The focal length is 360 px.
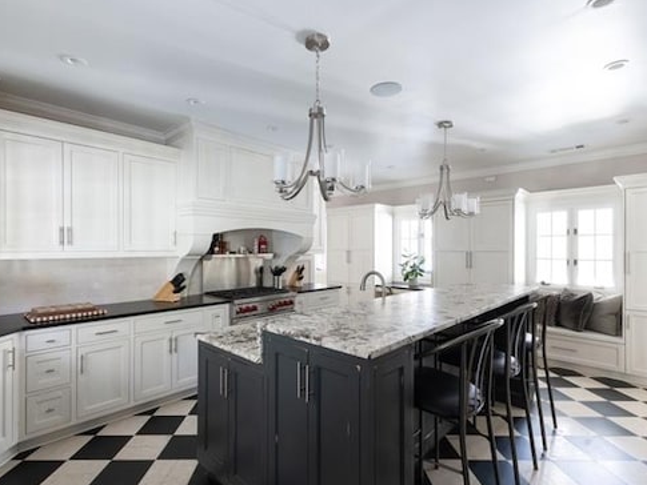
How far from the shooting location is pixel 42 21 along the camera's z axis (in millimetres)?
1951

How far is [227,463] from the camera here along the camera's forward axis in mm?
1920

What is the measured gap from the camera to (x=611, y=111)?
3.46 metres

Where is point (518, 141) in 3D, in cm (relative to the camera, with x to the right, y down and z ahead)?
(226, -116, 438)

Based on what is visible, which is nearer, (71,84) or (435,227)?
(71,84)

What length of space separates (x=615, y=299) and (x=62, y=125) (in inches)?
233

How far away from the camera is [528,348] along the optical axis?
2964mm

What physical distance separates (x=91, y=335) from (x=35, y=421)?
66cm

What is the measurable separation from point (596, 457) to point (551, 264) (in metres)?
3.16

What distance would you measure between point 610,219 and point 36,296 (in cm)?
630

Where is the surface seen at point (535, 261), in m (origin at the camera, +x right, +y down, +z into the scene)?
(2.99, 0.29, 5.25)

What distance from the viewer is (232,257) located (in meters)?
4.34

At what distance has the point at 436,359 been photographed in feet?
8.43

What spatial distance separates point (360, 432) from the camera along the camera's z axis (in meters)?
1.34

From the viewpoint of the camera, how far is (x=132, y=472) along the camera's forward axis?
2.19m

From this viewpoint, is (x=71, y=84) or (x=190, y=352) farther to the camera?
(x=190, y=352)

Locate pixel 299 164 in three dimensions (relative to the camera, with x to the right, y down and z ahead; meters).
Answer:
(-0.33, -1.02, 4.77)

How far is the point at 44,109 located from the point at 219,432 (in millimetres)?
3064

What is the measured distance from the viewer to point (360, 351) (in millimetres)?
1343

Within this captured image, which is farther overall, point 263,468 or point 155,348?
point 155,348

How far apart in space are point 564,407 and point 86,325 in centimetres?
415

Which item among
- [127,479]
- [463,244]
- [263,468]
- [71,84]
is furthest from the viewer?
[463,244]

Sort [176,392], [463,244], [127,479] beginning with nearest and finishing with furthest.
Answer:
[127,479]
[176,392]
[463,244]
